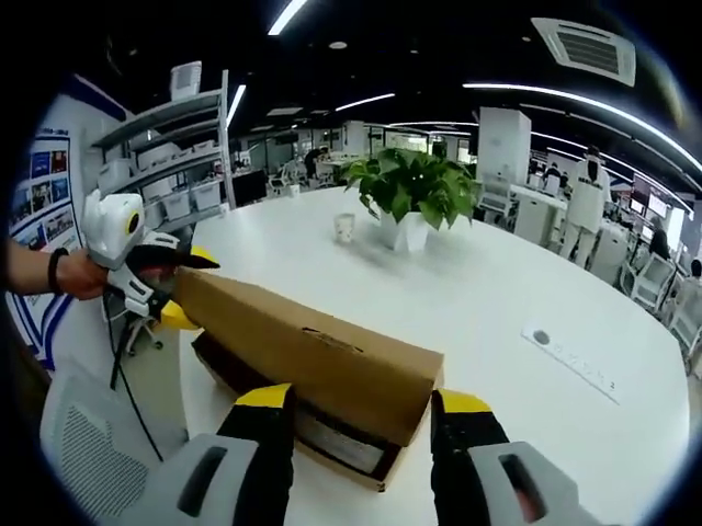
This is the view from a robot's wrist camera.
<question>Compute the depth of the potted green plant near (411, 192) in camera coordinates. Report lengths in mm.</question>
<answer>542 mm.</answer>
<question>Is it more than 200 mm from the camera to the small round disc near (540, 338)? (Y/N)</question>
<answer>Y.</answer>
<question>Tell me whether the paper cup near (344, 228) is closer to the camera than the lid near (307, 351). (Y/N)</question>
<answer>N.</answer>
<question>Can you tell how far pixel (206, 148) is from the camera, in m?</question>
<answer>2.130 m.</answer>
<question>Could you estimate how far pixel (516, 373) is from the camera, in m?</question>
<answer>0.297 m.</answer>
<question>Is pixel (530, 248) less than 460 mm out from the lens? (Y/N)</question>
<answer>N.</answer>
